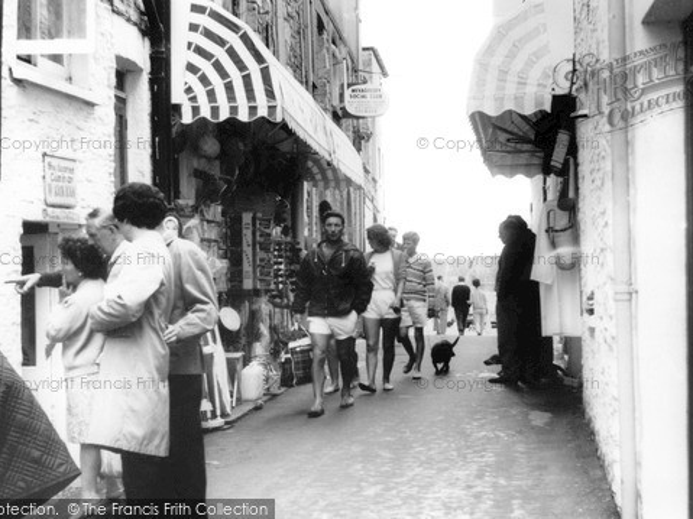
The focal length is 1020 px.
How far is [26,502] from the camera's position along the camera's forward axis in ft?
14.0

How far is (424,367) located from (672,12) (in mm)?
9859

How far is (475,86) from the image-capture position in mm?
9399

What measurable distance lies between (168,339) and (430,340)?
13.2 metres

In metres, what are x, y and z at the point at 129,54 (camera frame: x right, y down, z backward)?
(-1.95, -1.84, -9.13)

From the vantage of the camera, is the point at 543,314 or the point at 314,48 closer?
the point at 543,314

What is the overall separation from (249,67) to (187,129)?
1.07 metres

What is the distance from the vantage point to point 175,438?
207 inches

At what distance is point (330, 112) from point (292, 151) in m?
7.52

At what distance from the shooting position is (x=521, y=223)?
37.7ft

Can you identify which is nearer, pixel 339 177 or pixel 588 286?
pixel 588 286

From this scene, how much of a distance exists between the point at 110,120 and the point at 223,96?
1843 millimetres

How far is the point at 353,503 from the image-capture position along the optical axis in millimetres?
6411

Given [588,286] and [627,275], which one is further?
[588,286]

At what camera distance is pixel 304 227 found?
57.9 feet

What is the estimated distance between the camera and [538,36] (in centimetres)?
944

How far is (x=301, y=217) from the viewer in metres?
17.4

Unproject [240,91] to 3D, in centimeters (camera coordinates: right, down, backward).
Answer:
(-105, -167, -1018)

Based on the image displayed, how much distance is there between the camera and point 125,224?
17.1ft

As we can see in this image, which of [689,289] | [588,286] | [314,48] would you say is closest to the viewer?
[689,289]

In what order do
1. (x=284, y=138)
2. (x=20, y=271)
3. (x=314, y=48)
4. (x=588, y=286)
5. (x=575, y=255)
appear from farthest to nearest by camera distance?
(x=314, y=48)
(x=284, y=138)
(x=575, y=255)
(x=588, y=286)
(x=20, y=271)

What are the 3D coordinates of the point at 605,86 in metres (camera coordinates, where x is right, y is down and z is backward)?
(1.57, -1.05, -6.25)

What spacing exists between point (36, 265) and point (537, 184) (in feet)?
43.9
